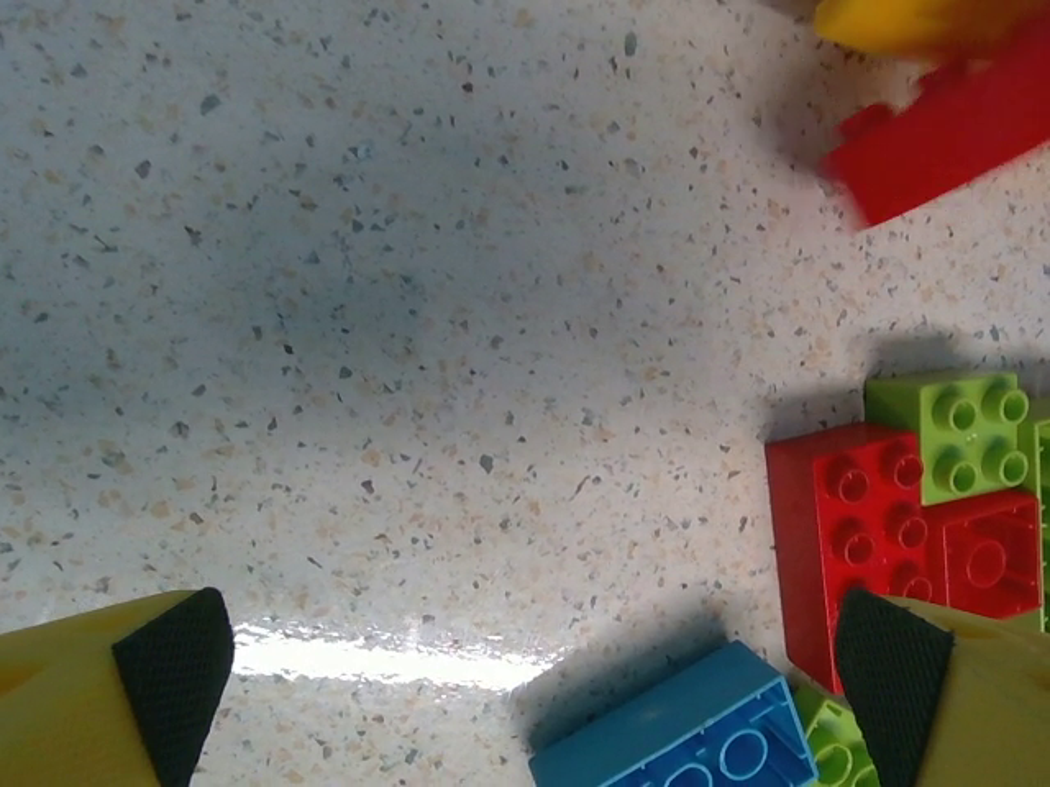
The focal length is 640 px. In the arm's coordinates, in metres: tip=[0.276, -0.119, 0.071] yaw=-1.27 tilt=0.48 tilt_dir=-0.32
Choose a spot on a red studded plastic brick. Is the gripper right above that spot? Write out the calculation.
Red studded plastic brick: at (850, 528)
Spot straight below the gripper: (460, 515)
Gap right in the picture ≈ 0.093 m
Gap up in the picture ≈ -0.004 m
Picture right, in the arm's axes = (cos(yaw), sin(yaw)) = (cos(-1.27), sin(-1.27)) = (0.296, -0.955)
Picture up, in the arm's axes = (-sin(yaw), cos(yaw)) = (0.955, 0.296)
Move = gap right × picture right + gap up × picture up = 0.093 × (0.296, -0.955) + (-0.004) × (0.955, 0.296) = (0.024, -0.090) m
Goal = tip + move = (0.276, -0.119) + (0.024, -0.090) = (0.300, -0.209) m
Distance to move = √(0.024² + (-0.090)²) = 0.093 m
Lined up (within 0.02 m)? 0.093 ≥ 0.02, so no
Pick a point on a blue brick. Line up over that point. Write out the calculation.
Blue brick: at (716, 725)
Spot straight below the gripper: (460, 515)
Gap right in the picture ≈ 0.059 m
Gap up in the picture ≈ -0.052 m
Picture right, in the arm's axes = (cos(yaw), sin(yaw)) = (cos(-1.27), sin(-1.27)) = (0.296, -0.955)
Picture up, in the arm's axes = (-sin(yaw), cos(yaw)) = (0.955, 0.296)
Move = gap right × picture right + gap up × picture up = 0.059 × (0.296, -0.955) + (-0.052) × (0.955, 0.296) = (-0.032, -0.072) m
Goal = tip + move = (0.276, -0.119) + (-0.032, -0.072) = (0.244, -0.191) m
Distance to move = √((-0.032)² + (-0.072)²) = 0.079 m
Lined up before moving (within 0.02 m)? 0.079 ≥ 0.02, so no
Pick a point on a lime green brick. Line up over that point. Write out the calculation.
Lime green brick: at (963, 417)
Spot straight below the gripper: (460, 515)
Gap right in the picture ≈ 0.126 m
Gap up in the picture ≈ 0.023 m
Picture right, in the arm's axes = (cos(yaw), sin(yaw)) = (cos(-1.27), sin(-1.27)) = (0.296, -0.955)
Picture up, in the arm's axes = (-sin(yaw), cos(yaw)) = (0.955, 0.296)
Move = gap right × picture right + gap up × picture up = 0.126 × (0.296, -0.955) + 0.023 × (0.955, 0.296) = (0.059, -0.114) m
Goal = tip + move = (0.276, -0.119) + (0.059, -0.114) = (0.335, -0.233) m
Distance to move = √(0.059² + (-0.114)²) = 0.128 m
Lined up before moving (within 0.02 m)? 0.128 ≥ 0.02, so no
